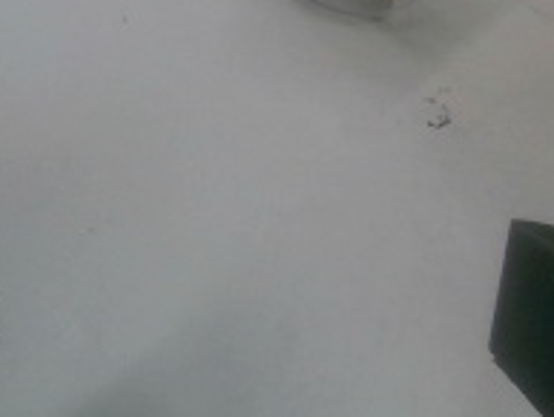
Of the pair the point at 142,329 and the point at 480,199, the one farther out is the point at 480,199.
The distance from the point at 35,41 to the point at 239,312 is 13 centimetres.
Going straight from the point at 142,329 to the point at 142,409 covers 2 centimetres.
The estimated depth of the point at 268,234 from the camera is 19 centimetres.
